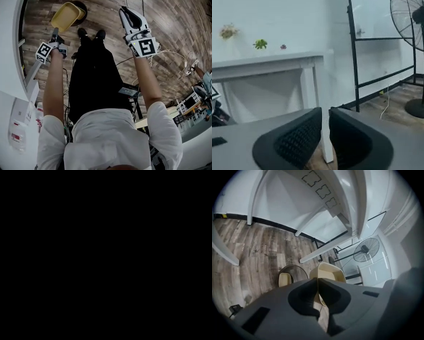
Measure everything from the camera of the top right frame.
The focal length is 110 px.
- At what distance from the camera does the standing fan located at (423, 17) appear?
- 65.3 centimeters
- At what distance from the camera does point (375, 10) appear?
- 88.5 centimeters
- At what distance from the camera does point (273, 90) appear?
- 105.5 centimeters
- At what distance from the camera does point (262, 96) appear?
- 103.3 centimeters
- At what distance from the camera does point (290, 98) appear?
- 113.2 centimeters
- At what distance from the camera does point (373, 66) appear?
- 142.1 centimeters
